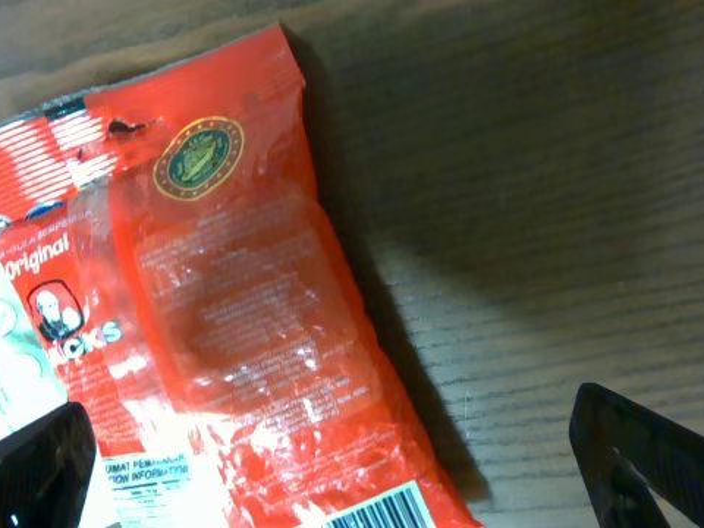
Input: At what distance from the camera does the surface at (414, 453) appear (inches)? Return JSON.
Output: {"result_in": 4.9}
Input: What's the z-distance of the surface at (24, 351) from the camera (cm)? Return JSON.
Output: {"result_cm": 13.8}
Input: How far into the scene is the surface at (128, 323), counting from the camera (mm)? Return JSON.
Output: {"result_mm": 124}
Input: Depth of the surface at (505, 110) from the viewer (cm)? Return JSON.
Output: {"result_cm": 13.5}
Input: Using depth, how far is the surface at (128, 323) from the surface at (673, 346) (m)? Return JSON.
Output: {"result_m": 0.148}
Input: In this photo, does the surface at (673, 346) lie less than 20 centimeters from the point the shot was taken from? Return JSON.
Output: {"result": true}
